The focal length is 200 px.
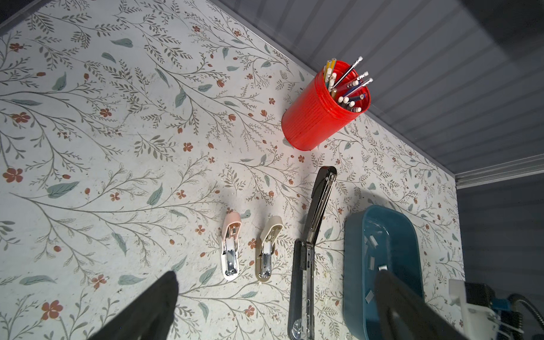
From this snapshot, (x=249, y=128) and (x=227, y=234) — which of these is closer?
(x=227, y=234)

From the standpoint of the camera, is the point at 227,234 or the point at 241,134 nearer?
the point at 227,234

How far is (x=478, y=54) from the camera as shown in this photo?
0.422 m

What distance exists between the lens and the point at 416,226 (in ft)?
1.805

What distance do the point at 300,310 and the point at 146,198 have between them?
12.10 inches

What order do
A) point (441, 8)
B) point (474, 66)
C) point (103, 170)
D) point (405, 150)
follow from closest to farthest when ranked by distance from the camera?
point (103, 170)
point (441, 8)
point (474, 66)
point (405, 150)

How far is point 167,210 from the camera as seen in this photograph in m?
0.319

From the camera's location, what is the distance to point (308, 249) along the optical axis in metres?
0.370

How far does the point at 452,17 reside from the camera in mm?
387

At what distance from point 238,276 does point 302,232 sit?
144 mm

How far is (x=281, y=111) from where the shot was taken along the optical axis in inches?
18.31

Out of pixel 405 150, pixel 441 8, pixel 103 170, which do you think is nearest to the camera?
pixel 103 170

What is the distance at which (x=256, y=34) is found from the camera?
504mm

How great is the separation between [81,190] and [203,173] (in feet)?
0.532

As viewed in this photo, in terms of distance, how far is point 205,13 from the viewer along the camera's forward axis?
451 millimetres

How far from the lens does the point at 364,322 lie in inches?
13.04

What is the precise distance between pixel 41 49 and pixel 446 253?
98.3 centimetres

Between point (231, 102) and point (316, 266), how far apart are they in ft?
1.162

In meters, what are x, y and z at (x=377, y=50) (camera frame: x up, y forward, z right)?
(0.276, 0.483, 0.259)

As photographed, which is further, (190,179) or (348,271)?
(348,271)

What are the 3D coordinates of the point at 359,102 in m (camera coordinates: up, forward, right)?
(0.119, 0.372, 0.166)

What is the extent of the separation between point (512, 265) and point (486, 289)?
1.496 ft

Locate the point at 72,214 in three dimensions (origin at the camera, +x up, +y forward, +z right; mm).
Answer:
(-56, 272, -266)
